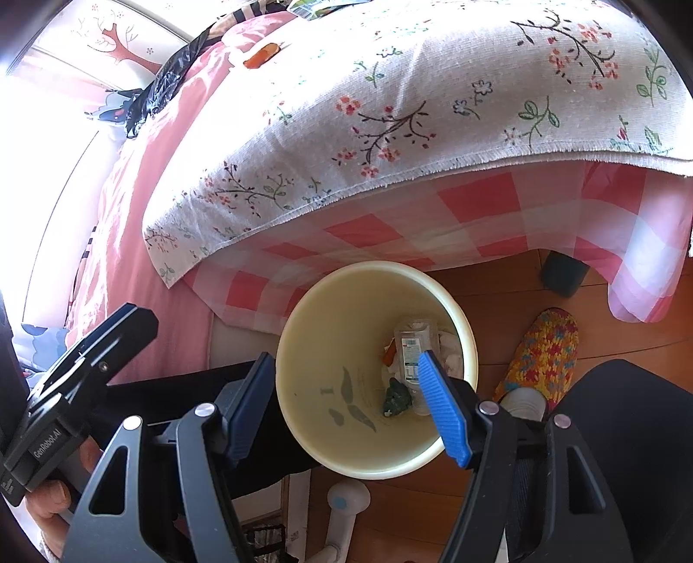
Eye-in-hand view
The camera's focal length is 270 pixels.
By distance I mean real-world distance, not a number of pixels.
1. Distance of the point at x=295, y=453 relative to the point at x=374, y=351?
Approximately 222 millimeters.
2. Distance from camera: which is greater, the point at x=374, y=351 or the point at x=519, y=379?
I think the point at x=374, y=351.
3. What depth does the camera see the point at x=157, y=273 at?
Around 277 millimeters.
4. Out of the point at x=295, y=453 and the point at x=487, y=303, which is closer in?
The point at x=295, y=453 is the nearer one.
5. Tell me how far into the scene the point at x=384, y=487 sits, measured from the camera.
Estimated at 408 millimeters.
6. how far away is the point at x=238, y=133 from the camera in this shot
Maybe 139 millimeters.
